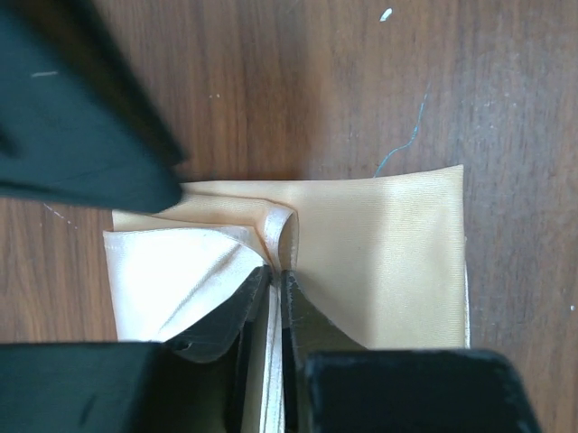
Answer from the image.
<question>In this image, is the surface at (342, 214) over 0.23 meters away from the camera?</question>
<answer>Nope.</answer>
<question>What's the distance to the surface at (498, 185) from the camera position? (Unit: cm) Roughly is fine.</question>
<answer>Roughly 13 centimeters.</answer>
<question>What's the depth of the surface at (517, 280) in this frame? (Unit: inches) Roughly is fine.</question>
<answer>Roughly 5 inches.</answer>
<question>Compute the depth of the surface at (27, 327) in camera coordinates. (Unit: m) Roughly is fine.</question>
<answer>Roughly 0.20 meters.</answer>
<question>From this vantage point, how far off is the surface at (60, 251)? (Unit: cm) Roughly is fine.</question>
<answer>Roughly 19 centimeters.</answer>
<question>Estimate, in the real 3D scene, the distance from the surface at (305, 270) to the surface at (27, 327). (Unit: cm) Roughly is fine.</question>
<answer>Roughly 17 centimeters.</answer>
